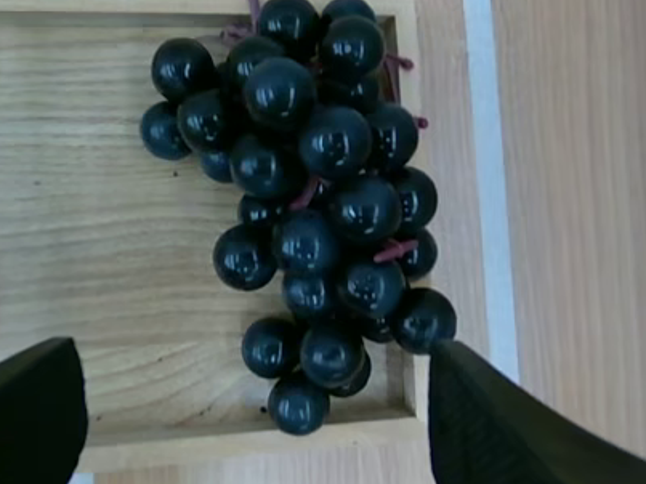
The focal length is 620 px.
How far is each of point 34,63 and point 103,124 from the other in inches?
1.26

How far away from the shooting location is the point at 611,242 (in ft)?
0.852

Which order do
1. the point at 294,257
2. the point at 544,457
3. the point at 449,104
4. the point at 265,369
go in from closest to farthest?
the point at 544,457 → the point at 294,257 → the point at 265,369 → the point at 449,104

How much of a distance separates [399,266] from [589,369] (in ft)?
0.399

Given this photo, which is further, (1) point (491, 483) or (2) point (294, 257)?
(2) point (294, 257)

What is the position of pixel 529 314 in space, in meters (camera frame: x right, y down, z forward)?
(0.084, 0.029, 0.255)

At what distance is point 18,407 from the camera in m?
0.098

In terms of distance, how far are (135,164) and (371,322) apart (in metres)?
0.101

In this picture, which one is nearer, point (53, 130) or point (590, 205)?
point (53, 130)

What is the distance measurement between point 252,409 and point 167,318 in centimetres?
4.5

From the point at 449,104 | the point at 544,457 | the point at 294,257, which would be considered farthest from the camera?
the point at 449,104

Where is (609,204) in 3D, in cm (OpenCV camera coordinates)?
(12.1, -1.6, 25.9)

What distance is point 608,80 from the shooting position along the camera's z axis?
0.258m

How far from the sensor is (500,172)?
0.252m

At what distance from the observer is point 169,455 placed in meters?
0.210

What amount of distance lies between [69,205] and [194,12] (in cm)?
8.1

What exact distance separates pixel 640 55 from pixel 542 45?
45mm

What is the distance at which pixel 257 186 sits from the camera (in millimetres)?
184

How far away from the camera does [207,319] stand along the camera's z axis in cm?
22.7

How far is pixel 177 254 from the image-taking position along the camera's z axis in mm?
225

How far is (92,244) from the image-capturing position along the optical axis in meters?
0.220

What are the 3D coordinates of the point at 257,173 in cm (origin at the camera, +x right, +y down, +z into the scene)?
(-1.9, -2.0, 18.2)
